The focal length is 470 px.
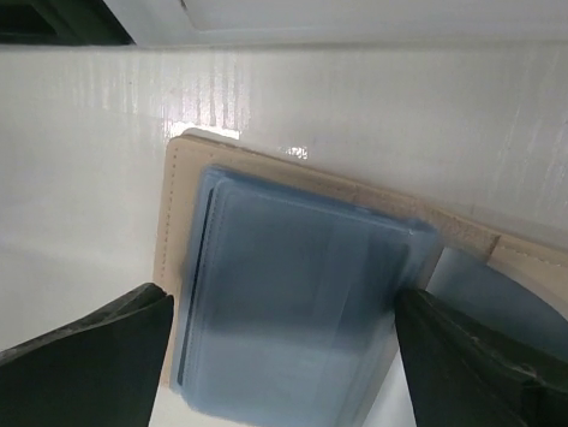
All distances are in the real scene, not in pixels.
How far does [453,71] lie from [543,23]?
0.117ft

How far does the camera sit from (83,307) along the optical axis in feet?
0.602

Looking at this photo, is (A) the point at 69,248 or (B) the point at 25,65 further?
(A) the point at 69,248

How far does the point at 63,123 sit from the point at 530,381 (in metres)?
0.147

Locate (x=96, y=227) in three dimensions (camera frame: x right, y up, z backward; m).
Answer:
(-0.066, -0.005, -0.166)

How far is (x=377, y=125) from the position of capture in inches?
5.21

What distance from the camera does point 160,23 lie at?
0.320ft

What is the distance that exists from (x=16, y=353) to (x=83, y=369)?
1.3cm

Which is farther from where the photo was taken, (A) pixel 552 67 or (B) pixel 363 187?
(B) pixel 363 187

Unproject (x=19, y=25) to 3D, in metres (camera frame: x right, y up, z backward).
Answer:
(-0.058, 0.041, -0.105)

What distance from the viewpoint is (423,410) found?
0.388 feet

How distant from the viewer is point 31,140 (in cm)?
15.7

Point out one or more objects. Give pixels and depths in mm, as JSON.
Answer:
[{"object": "flat tan card holder", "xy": [175, 219], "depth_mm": 158}]

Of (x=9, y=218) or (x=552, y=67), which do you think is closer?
(x=552, y=67)

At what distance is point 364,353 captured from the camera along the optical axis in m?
0.151

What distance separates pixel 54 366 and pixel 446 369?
3.10 inches

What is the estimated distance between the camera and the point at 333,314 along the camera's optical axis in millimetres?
146

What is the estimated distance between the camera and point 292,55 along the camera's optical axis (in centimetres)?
13.0
